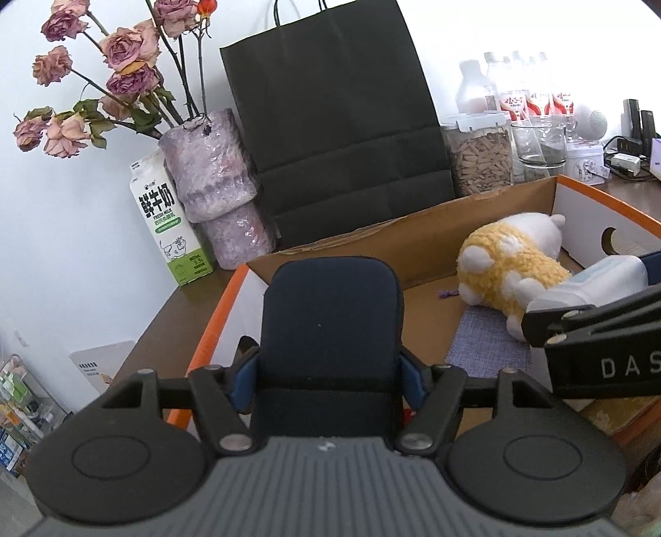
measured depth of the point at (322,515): 3.9 cm
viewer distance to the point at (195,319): 38.3 cm
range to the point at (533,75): 36.2 cm
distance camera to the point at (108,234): 58.2 cm
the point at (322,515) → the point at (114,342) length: 97.6 cm
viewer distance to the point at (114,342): 75.6 cm
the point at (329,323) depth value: 13.5 cm
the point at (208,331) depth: 19.4 cm
